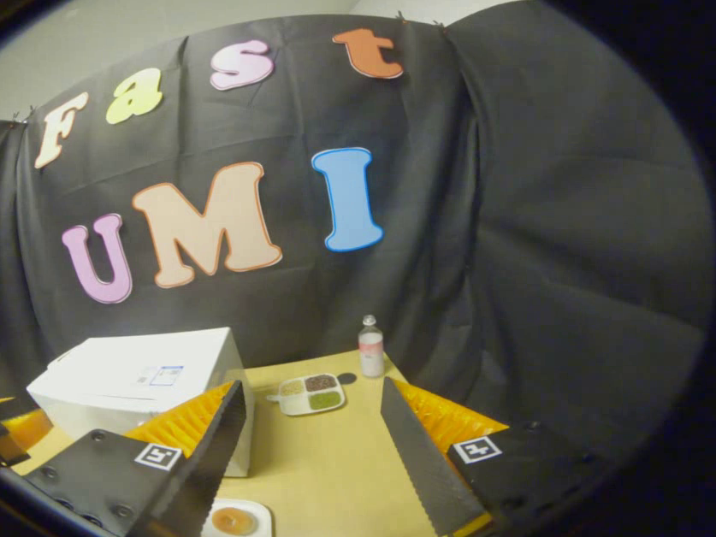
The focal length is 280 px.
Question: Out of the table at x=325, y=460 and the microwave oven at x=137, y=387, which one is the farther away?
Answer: table

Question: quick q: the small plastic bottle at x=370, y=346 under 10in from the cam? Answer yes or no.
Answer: No

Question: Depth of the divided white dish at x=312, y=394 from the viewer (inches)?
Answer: 23.5

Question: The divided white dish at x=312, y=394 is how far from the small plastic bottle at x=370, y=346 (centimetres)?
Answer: 19.7

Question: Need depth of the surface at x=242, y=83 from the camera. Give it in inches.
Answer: 21.2

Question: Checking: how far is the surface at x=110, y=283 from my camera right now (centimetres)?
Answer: 54.5

